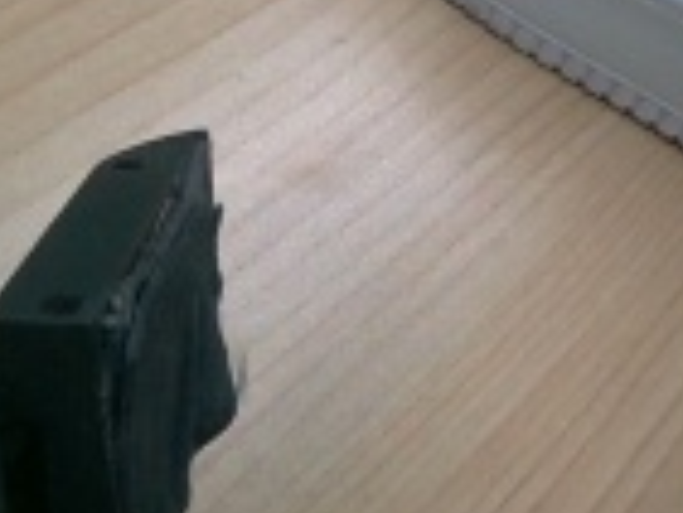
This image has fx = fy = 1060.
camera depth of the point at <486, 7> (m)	0.19
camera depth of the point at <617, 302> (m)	0.18
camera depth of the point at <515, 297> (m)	0.17
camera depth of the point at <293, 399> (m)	0.16
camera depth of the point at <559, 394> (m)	0.17
